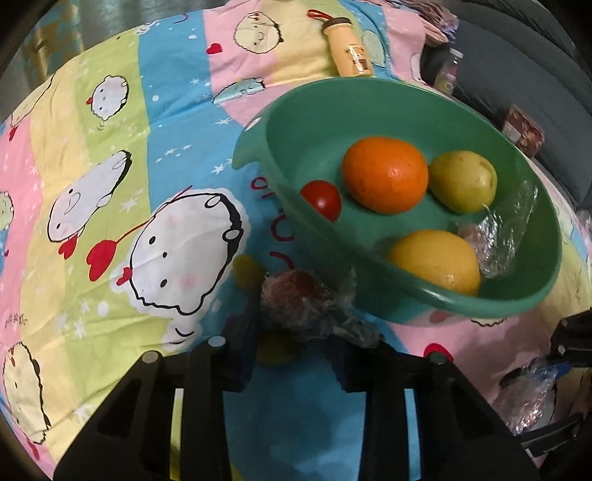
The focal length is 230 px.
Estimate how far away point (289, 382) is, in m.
0.105
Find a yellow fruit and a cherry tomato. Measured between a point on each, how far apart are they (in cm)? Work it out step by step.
Yellow fruit: at (437, 259), depth ≈ 9.2 cm
Cherry tomato: at (322, 200), depth ≈ 14.1 cm
Difference in the image plane ≈ 6.1 cm
Depth difference = 14.1 - 9.2 = 4.9 cm
Straight-line distance = sqrt(difference in the image plane^2 + depth difference^2) = sqrt(6.1^2 + 4.9^2) = 7.8 cm
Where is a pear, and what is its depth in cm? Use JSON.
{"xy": [463, 181], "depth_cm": 13.5}
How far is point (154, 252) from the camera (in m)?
0.149
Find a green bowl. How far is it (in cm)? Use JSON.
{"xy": [407, 107], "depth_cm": 16.7}
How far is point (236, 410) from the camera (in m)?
0.095
